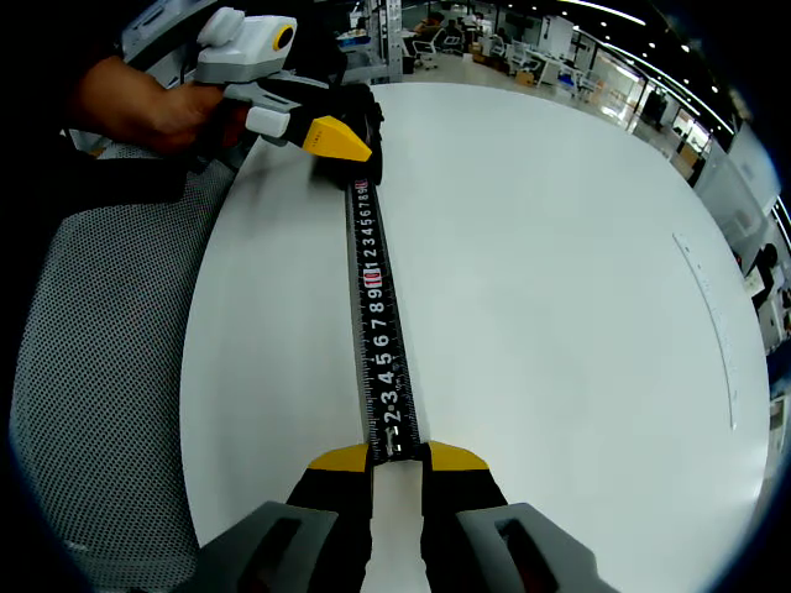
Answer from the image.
**Could you tell me whether the black tape measure at (x=383, y=370) would fit into a gap 4cm wide?**
yes

**Looking at this photo, what's the depth of the black tape measure at (x=383, y=370)? A rough figure will do.**
12cm

